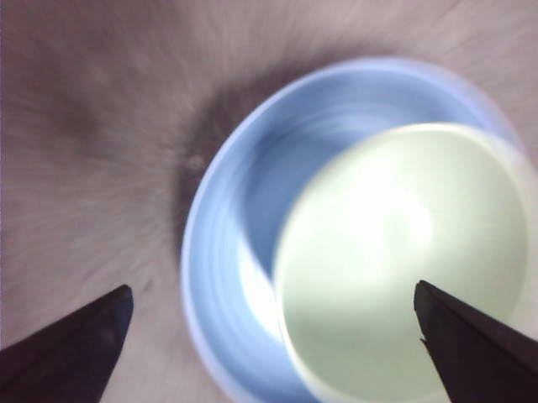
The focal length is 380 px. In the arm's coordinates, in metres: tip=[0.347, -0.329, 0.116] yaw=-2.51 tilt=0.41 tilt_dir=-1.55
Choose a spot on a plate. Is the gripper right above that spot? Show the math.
Plate: at (223, 252)
Spot straight below the gripper: (239, 252)
Error right in the image ≈ -0.009 m
Error up in the image ≈ 0.001 m
Image right, in the arm's axes = (cos(yaw), sin(yaw)) = (cos(-2.51), sin(-2.51)) = (-0.807, -0.590)
Image up, in the arm's axes = (-sin(yaw), cos(yaw)) = (0.590, -0.807)
Move = error right × image right + error up × image up = -0.009 × (-0.807, -0.590) + 0.001 × (0.590, -0.807) = (0.008, 0.005) m
Goal = tip + move = (0.347, -0.329) + (0.008, 0.005) = (0.355, -0.324) m
Length of the move = √(0.008² + 0.005²) = 0.009 m
Lined up (within 0.02 m)? 0.009 < 0.02, so yes
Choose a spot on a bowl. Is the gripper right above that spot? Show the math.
Bowl: at (395, 260)
Spot straight below the gripper: (239, 252)
Error right in the image ≈ 0.096 m
Error up in the image ≈ -0.009 m
Image right, in the arm's axes = (cos(yaw), sin(yaw)) = (cos(-2.51), sin(-2.51)) = (-0.807, -0.590)
Image up, in the arm's axes = (-sin(yaw), cos(yaw)) = (0.590, -0.807)
Move = error right × image right + error up × image up = 0.096 × (-0.807, -0.590) + (-0.009) × (0.590, -0.807) = (-0.083, -0.049) m
Goal = tip + move = (0.347, -0.329) + (-0.083, -0.049) = (0.264, -0.378) m
Length of the move = √((-0.083)² + (-0.049)²) = 0.096 m
Lined up (within 0.02 m)? 0.096 ≥ 0.02, so no
